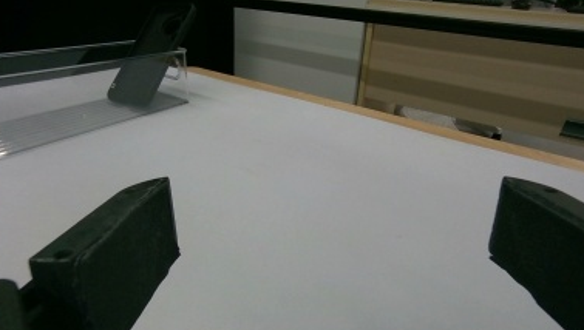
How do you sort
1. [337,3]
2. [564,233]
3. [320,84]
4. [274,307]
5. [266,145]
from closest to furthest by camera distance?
1. [564,233]
2. [274,307]
3. [266,145]
4. [337,3]
5. [320,84]

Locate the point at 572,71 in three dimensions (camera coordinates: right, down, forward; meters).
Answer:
(0.944, -0.315, 1.091)

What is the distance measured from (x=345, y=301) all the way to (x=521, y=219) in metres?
0.13

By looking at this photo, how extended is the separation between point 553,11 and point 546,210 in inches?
58.01

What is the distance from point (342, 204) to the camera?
10.96 inches

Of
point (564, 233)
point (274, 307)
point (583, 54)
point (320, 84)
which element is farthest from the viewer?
point (320, 84)

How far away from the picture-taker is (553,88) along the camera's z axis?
1.14 m

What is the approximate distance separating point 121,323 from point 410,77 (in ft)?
4.96

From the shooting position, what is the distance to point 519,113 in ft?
4.05

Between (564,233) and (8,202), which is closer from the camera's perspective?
(564,233)

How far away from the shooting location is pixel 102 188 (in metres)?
0.29

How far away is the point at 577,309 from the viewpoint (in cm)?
6.8

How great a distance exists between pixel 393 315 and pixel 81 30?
1331mm

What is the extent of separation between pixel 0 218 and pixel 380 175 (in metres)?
0.31

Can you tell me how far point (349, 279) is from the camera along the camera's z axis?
208 mm

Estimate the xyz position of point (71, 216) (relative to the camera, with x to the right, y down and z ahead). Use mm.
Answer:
(-164, 39, 254)

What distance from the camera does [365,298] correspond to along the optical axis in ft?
0.64

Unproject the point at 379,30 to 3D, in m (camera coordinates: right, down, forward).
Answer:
(0.371, -0.573, 1.412)

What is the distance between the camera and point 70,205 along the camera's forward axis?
0.27 m

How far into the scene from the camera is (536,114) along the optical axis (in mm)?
1206

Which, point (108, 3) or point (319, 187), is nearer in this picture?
point (319, 187)

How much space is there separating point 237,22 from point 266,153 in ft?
5.33

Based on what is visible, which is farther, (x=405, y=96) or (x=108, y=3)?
(x=405, y=96)
